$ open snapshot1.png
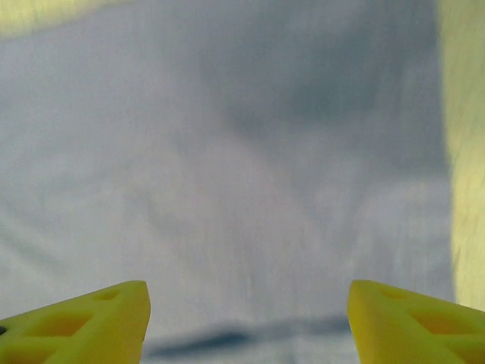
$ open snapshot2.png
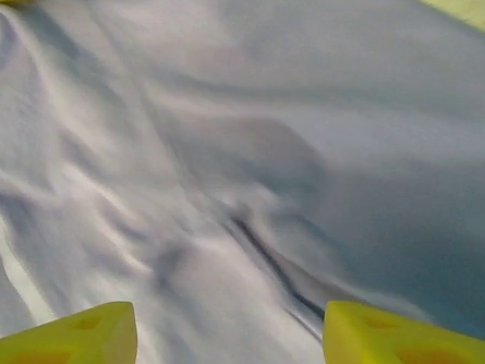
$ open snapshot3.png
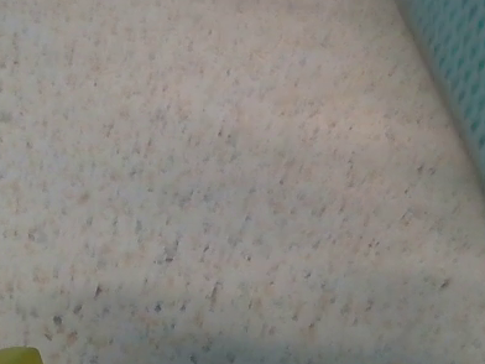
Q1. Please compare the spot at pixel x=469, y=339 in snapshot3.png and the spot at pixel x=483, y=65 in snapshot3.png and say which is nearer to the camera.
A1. spot at pixel x=469, y=339 in snapshot3.png

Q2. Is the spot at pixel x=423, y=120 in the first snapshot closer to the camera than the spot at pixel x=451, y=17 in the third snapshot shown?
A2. Yes

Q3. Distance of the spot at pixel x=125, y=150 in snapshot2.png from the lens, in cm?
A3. 20.9

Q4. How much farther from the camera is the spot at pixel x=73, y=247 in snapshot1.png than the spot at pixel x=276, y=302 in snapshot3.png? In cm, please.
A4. 4.3

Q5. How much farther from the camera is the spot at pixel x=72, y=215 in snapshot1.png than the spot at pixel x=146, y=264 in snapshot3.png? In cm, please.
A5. 3.8

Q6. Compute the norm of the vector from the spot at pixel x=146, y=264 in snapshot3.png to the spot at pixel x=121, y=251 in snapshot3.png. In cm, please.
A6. 1.1

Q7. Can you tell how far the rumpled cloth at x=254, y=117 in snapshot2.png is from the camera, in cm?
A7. 19.6

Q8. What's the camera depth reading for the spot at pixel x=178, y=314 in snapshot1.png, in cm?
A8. 20.4

